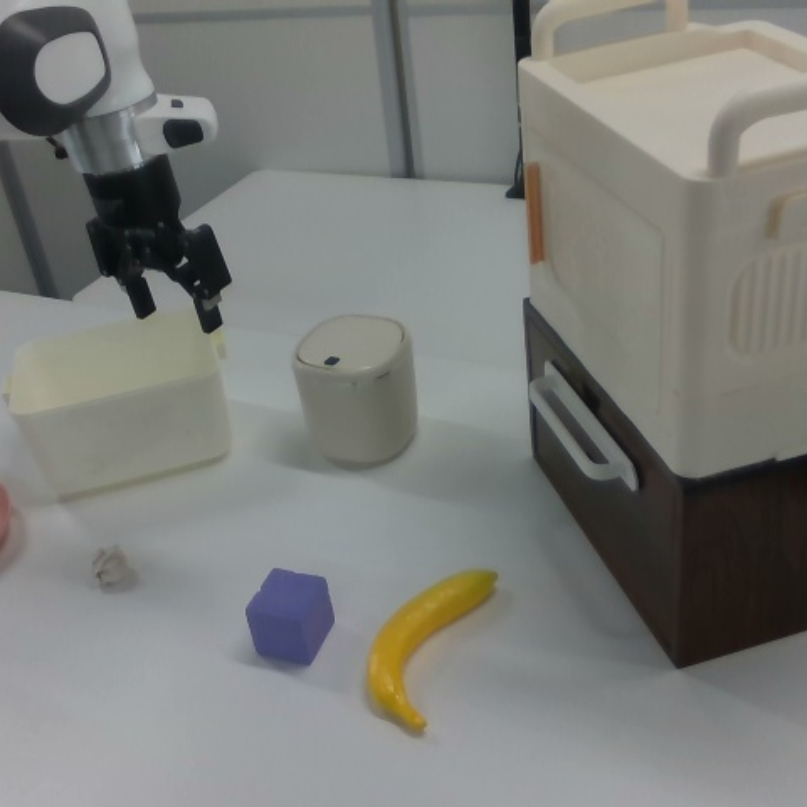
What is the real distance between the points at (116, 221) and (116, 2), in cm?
17.9
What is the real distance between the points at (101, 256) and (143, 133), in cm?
16.7
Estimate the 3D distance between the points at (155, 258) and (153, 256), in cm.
0.2
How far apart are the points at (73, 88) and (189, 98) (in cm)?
14.7
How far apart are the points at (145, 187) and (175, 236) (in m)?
0.052
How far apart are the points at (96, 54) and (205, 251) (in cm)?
19.4
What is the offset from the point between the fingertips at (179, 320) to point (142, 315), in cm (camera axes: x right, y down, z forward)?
-4.0, -0.6, 1.8
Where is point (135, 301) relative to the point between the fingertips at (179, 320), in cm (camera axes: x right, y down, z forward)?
-4.4, -1.9, 0.7
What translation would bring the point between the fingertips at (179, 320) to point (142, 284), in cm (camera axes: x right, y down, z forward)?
-3.8, -3.5, 1.1
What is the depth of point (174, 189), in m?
0.906
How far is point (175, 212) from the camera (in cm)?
90.7
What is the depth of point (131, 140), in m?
0.849
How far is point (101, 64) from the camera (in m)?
0.786
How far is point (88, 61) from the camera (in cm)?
77.1
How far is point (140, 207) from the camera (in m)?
0.883
